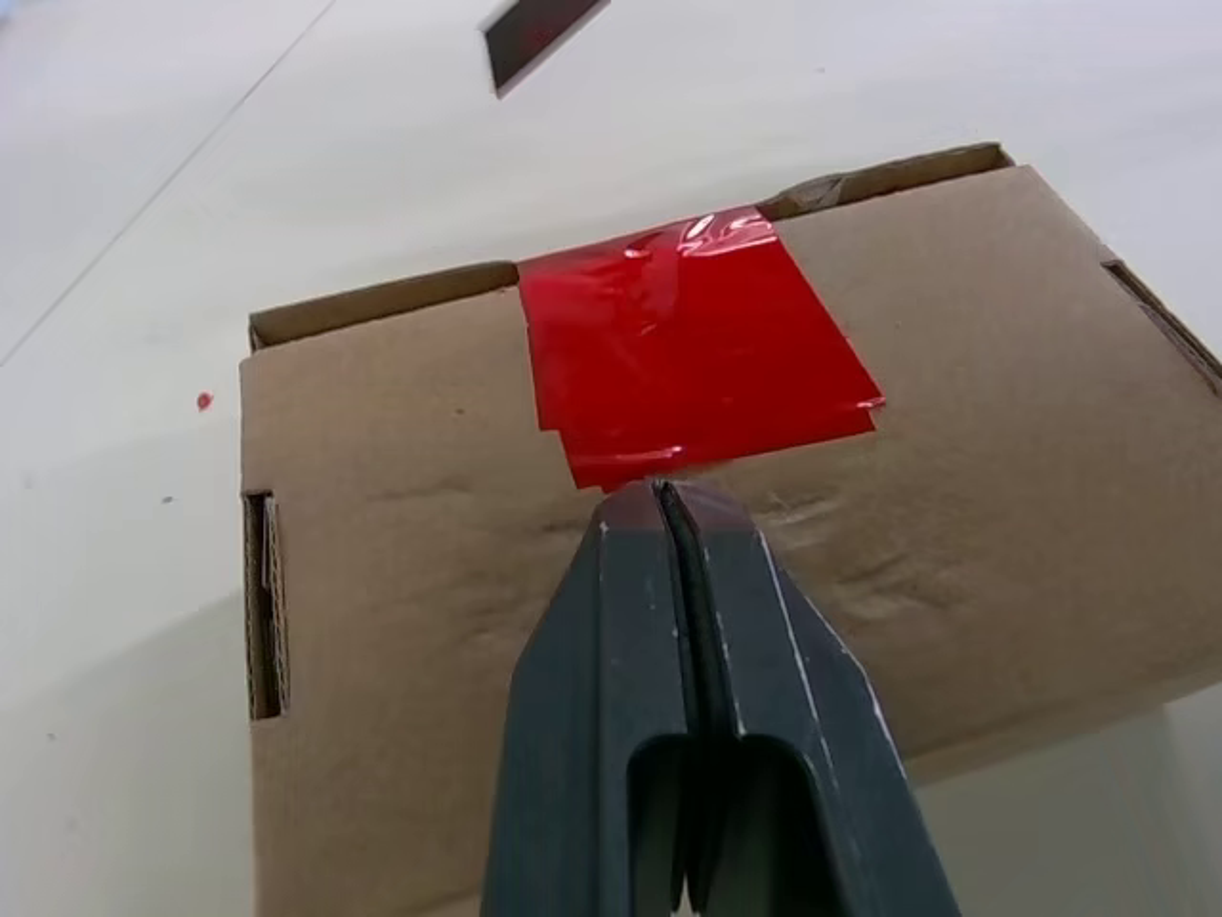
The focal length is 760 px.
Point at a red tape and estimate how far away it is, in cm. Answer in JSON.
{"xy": [684, 344], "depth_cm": 12.3}
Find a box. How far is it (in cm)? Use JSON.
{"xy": [1007, 549], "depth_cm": 10.0}
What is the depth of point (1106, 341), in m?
0.116
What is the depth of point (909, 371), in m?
0.118
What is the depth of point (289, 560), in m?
0.108
